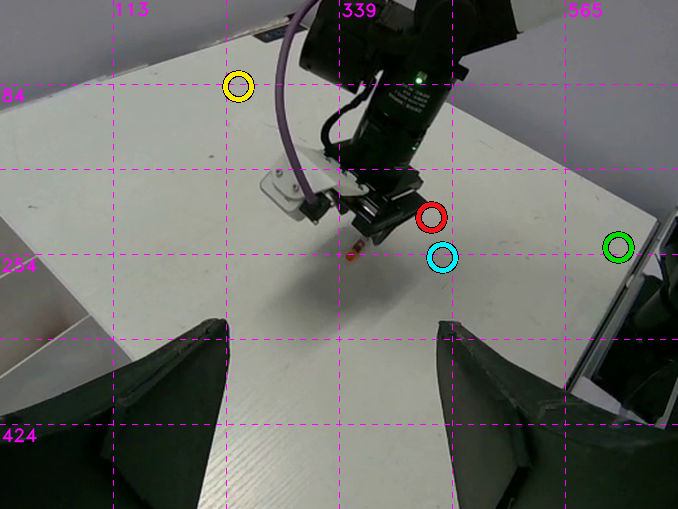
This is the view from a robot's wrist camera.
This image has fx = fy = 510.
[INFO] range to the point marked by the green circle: 65.4 cm
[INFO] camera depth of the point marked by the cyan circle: 58.7 cm
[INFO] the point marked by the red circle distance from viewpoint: 63.2 cm
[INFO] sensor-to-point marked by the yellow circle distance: 75.8 cm
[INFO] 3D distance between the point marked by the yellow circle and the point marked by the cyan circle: 40.3 cm
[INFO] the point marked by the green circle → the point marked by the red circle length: 25.4 cm
